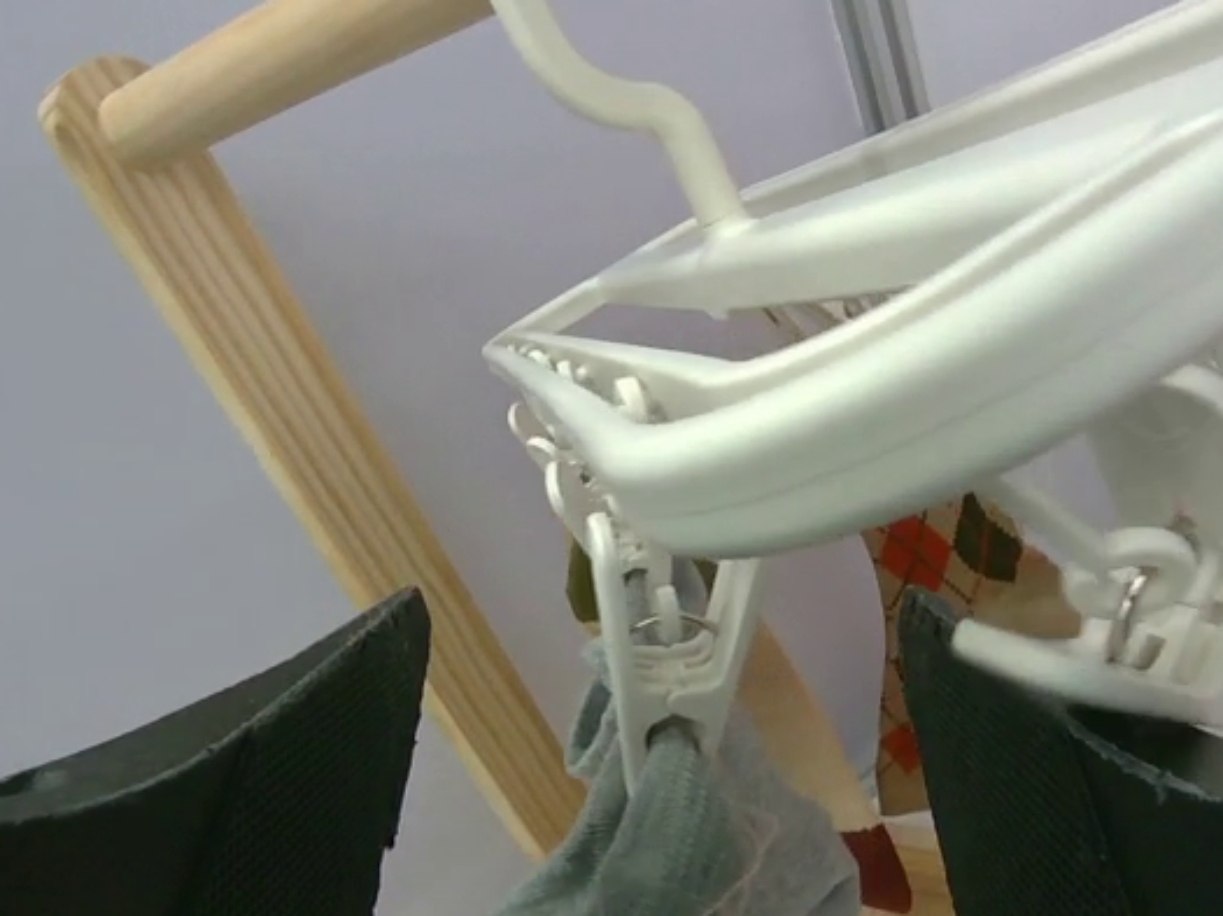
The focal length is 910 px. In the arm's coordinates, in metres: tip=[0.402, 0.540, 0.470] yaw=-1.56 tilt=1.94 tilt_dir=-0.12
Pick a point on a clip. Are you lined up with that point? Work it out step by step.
Clip: pixel (672, 632)
Spot straight below the gripper: (659, 609)
Offset right in the image ≈ 0.002 m
Offset up in the image ≈ -0.007 m
Image right, in the arm's axes = (cos(yaw), sin(yaw)) = (cos(-1.56), sin(-1.56)) = (0.011, -1.000)
Image up, in the arm's axes = (-sin(yaw), cos(yaw)) = (1.000, 0.011)
Move = offset right × image right + offset up × image up = 0.002 × (0.011, -1.000) + (-0.007) × (1.000, 0.011) = (-0.007, -0.002) m
Goal = tip + move = (0.402, 0.540) + (-0.007, -0.002) = (0.395, 0.538) m
Length of the move = √((-0.007)² + (-0.002)²) = 0.007 m
Lined up (within 0.02 m)? 0.007 < 0.02, so yes
